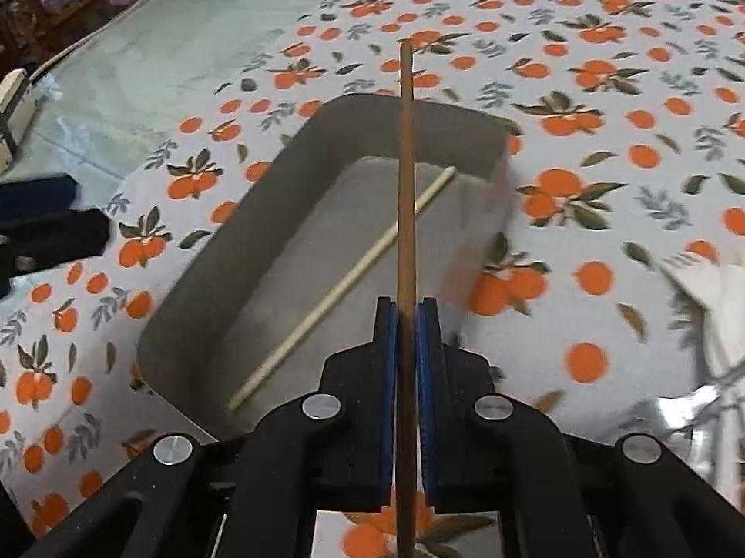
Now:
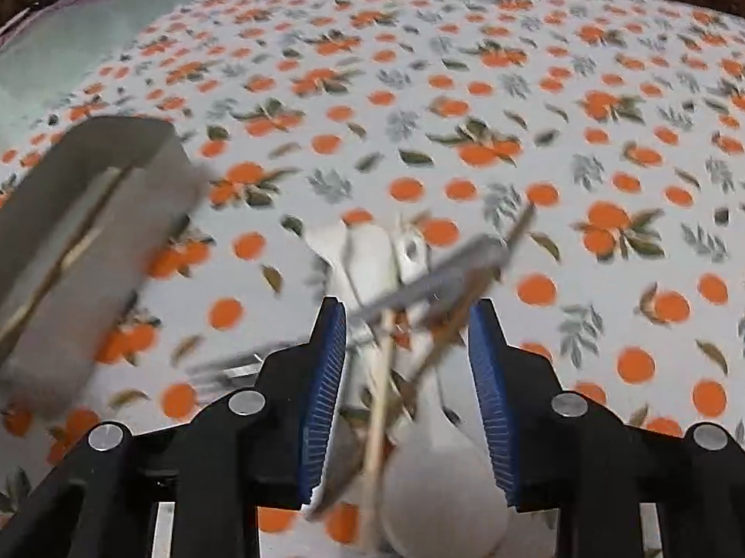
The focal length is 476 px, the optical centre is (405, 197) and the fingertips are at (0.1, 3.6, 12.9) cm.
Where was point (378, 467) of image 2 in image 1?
out of view
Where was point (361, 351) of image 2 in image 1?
[744, 406]
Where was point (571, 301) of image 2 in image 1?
out of view
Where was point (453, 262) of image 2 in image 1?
out of view
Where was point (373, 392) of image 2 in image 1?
out of view
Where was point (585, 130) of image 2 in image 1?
out of view
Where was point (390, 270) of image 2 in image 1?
out of view
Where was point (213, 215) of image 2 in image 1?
[537, 234]
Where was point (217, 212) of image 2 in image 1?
[541, 230]
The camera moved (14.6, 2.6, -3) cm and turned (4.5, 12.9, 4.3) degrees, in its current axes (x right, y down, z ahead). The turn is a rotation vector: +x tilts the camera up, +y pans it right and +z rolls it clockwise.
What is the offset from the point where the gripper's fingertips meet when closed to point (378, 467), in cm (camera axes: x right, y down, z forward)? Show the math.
Same point in image 1: out of view, so can't triangulate
Depth by eye ≈ 17.6 cm
Right of the camera ≈ -1.1 cm
Down from the camera ≈ 11.3 cm
From the fingertips = (right, down, depth) - fingertips = (-1.1, 11.3, 17.6) - (0.1, 3.6, 12.9) = (-1.2, 7.7, 4.7) cm
Between the fingers? no
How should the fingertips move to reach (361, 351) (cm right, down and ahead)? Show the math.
Same point in image 1: (744, 406)
Lens distortion: too large to triangulate
Depth by eye ≈ 22.7 cm
Right of the camera ≈ -2.2 cm
Down from the camera ≈ 7.6 cm
From the fingertips = (right, down, depth) - fingertips = (-2.2, 7.6, 22.7) - (0.1, 3.6, 12.9) = (-2.3, 4.0, 9.8) cm
Between the fingers? no
